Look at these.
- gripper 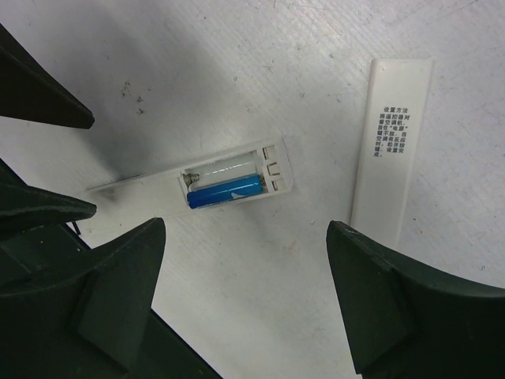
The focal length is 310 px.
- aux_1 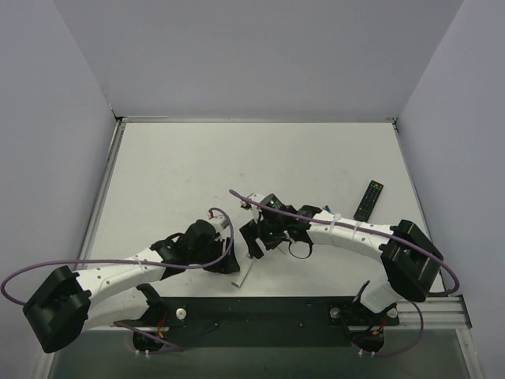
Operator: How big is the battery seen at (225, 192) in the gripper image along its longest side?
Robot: about 45 mm
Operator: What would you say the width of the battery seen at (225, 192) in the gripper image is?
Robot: about 11 mm
